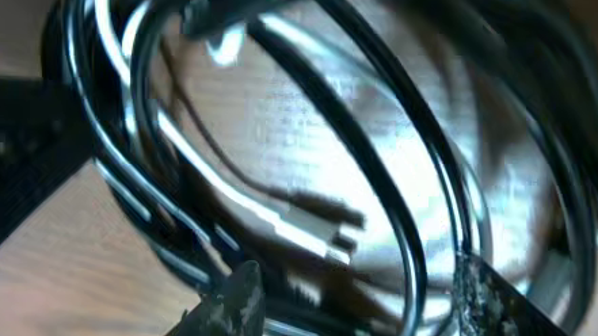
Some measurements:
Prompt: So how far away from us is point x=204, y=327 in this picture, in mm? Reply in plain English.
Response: Seen from the camera, point x=204, y=327 lies at a depth of 69 mm.

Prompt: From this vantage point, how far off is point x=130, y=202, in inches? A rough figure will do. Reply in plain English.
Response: From the viewpoint of this photo, point x=130, y=202 is 6 in away.

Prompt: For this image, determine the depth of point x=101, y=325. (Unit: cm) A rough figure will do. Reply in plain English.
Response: The distance between the lens and point x=101, y=325 is 23 cm.

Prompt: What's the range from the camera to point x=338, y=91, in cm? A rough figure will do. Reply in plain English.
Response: The distance from the camera to point x=338, y=91 is 11 cm.

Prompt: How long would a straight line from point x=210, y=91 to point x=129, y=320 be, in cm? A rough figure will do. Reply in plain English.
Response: The direct distance between point x=210, y=91 and point x=129, y=320 works out to 14 cm.

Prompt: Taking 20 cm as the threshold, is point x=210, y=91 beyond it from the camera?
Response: No.

